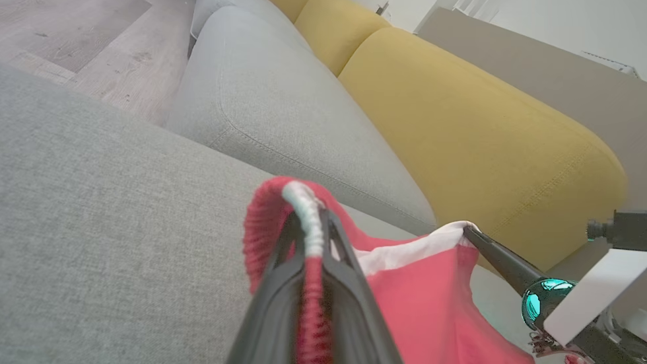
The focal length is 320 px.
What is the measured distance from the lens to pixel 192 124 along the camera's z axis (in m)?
0.49

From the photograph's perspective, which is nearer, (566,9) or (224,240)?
(224,240)

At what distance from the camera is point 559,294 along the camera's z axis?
0.823ft

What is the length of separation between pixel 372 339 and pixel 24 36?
1.27 metres

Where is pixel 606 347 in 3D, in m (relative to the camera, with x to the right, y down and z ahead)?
(0.197, 0.115, 0.218)

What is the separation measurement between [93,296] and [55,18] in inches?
54.11

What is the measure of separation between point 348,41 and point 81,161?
5.180 feet

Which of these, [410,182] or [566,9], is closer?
[410,182]

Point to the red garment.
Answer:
(435, 319)

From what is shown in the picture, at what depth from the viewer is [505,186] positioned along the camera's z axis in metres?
0.70

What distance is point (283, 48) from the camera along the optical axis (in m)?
0.99

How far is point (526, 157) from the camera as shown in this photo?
27.25 inches

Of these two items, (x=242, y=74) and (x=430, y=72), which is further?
(x=430, y=72)

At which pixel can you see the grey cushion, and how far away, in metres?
[20,239], 0.128 metres

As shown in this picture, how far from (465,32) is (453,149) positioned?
0.89 m

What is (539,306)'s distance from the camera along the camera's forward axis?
257 millimetres

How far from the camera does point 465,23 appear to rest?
1.48 meters

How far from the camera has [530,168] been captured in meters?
0.68

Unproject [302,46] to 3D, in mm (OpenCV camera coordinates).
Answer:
(-90, -563, 1358)
